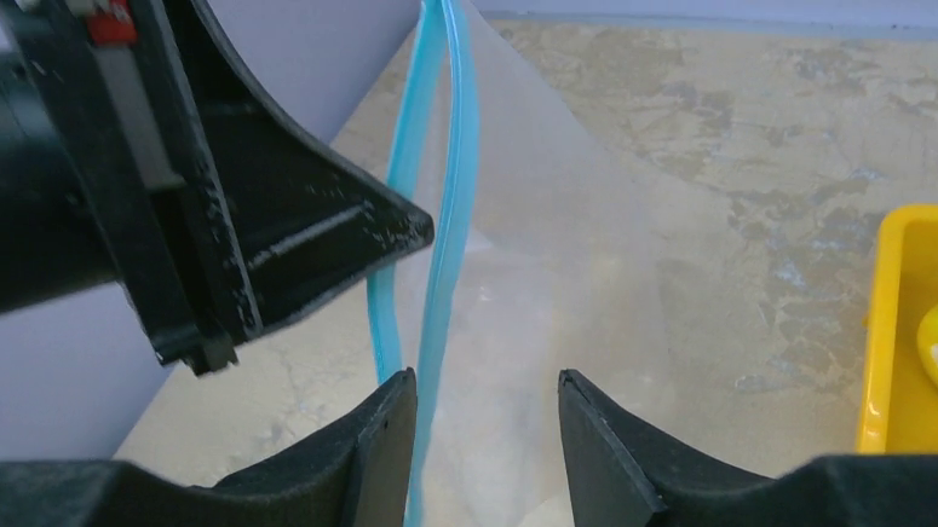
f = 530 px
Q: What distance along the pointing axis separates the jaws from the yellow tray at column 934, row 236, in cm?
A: 15.9
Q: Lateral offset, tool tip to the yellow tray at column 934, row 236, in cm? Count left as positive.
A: -26.9
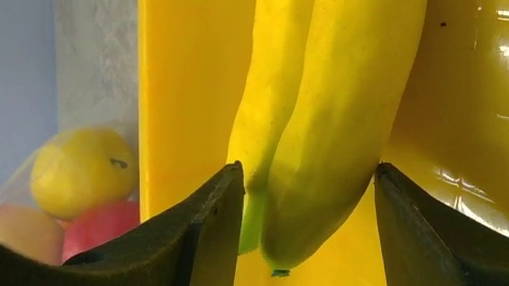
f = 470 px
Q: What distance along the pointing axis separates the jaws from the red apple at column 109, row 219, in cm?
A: 7.8
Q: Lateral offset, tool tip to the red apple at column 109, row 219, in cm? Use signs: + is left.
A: 14.7
